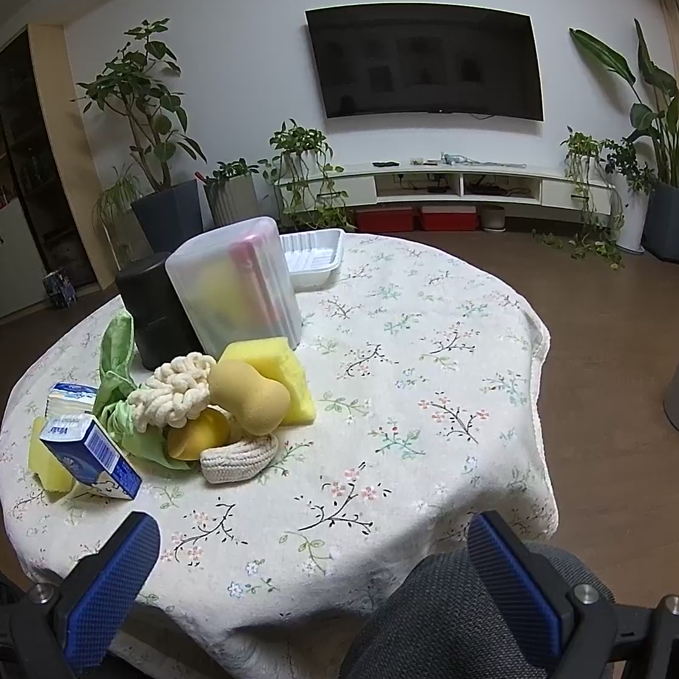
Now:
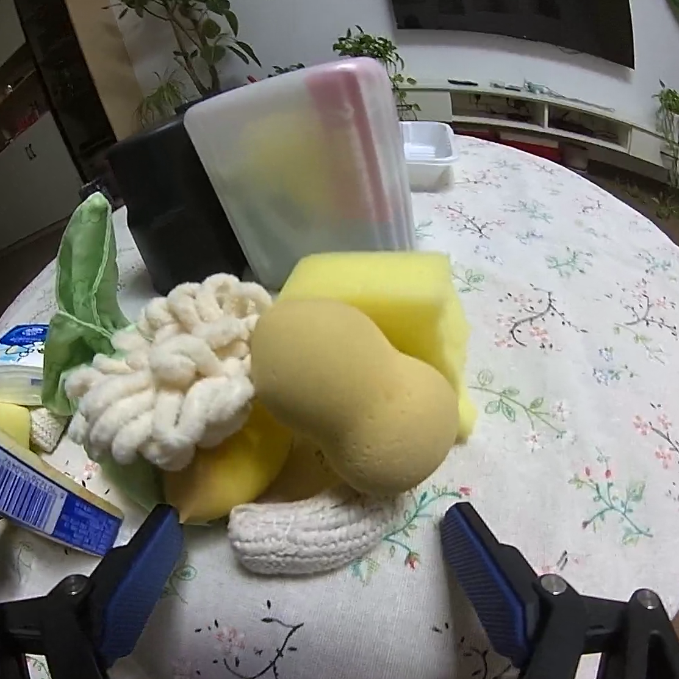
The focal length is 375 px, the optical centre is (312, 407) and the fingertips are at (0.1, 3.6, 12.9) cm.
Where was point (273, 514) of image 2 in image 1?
[219, 449]
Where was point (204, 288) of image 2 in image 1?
[187, 358]
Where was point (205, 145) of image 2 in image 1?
[177, 282]
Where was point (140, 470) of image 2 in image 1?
[160, 434]
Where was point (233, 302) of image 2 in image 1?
[200, 363]
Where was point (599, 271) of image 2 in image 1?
[422, 325]
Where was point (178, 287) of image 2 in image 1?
[175, 358]
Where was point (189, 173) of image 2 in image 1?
[168, 297]
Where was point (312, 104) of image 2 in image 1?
[232, 261]
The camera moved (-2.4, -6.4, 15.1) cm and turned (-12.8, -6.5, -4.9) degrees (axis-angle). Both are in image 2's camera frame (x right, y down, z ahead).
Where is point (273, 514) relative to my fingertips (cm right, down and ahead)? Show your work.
Match in image 1: (219, 449)
Lens distortion: small
Corrected for the turn = (219, 449) rotated by (12.8, 6.5, 4.9) degrees = (263, 359)
Parallax in y = 359 - 514 = -155 px
Pixels from centre = 359 - 407 = -48 px
Depth = (focal length * move down - pixels from centre * move ahead) / parallax = (375 * (-6.4) - (-48) * 15.1) / (-155) = (-2400 - (-724.8)) / (-155) = -1675.2 / (-155) = 10.8 cm
Right of the camera = (x - centre x) * depth / focal length = (273 - 312) * 10.8 / 375 = -1.1 cm
Down from the camera = (y - centre y) * depth / focal length = (514 - 407) * 10.8 / 375 = 3.1 cm
Offset = (right, down, depth) - fingertips = (-1.1, 3.1, 10.8) - (0.1, 3.6, 12.9) = (-1.2, -0.5, -2.1) cm
Would closing now pinch that exact spot? yes
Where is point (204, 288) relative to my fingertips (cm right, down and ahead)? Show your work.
Match in image 1: (187, 358)
Lens distortion: too large to triangulate
Depth by eye ~ 11.2 cm
Right of the camera ~ -3.5 cm
Down from the camera ~ -3.8 cm
Offset = (right, down, depth) - fingertips = (-3.5, -3.8, 11.2) - (0.1, 3.6, 12.9) = (-3.6, -7.4, -1.7) cm
Would closing now pinch that exact spot? no
